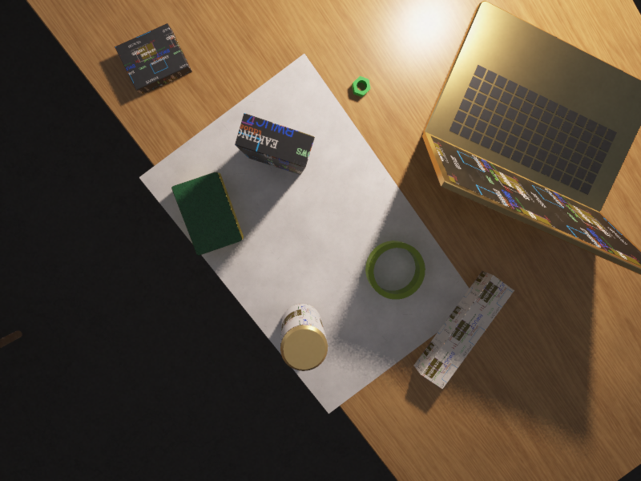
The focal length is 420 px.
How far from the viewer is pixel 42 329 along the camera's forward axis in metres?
1.560

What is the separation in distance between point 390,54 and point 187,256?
3.798ft

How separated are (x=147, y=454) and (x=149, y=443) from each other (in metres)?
0.048

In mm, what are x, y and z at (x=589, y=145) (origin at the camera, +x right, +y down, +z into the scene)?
(444, -157, 687)

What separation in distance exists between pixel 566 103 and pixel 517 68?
101 mm

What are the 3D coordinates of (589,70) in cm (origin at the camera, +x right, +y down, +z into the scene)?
(43.6, -27.5, 67.4)

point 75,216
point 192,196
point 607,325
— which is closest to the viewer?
point 192,196

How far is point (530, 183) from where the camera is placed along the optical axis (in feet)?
2.162

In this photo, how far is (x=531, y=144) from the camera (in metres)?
0.679

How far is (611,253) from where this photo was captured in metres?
0.522

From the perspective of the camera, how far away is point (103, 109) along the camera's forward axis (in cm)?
149.2

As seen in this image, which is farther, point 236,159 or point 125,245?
point 125,245

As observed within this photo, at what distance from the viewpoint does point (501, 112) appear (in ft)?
2.196

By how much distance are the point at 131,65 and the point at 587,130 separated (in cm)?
72.4

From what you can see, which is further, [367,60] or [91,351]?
[91,351]

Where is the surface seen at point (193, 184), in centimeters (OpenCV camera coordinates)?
(-19.0, -8.3, 62.3)

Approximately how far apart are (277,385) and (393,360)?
105.5 cm

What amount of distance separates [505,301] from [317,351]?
1.067ft

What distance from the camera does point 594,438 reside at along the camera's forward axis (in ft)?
2.500

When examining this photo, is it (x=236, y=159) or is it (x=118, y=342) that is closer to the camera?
(x=236, y=159)

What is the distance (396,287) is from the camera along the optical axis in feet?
2.298

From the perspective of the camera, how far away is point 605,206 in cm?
71.4

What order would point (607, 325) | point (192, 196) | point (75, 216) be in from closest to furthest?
point (192, 196) < point (607, 325) < point (75, 216)
